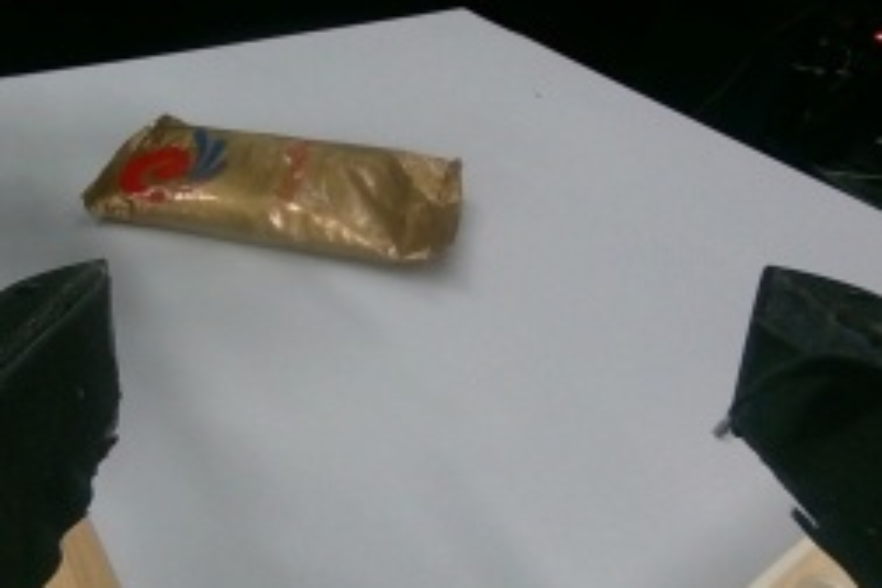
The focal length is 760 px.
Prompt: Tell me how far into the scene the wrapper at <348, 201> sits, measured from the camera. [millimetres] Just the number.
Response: 397

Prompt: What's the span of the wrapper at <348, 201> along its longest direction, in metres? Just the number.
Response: 0.193

